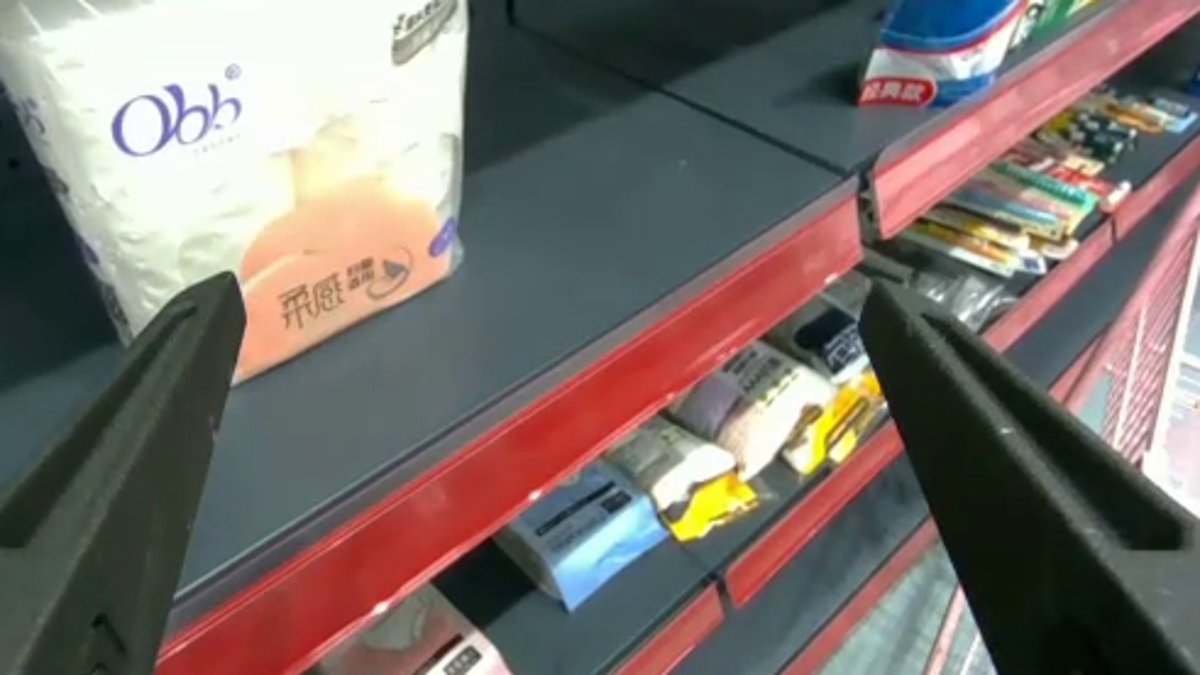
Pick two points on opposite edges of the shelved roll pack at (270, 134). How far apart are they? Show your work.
Real size ≈ 15.8 cm
Edges: (28, 134), (460, 134)
Size in the image = 460 - 28 = 432 px
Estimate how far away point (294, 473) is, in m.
0.31
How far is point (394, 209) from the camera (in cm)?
33.5
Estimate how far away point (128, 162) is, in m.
0.26
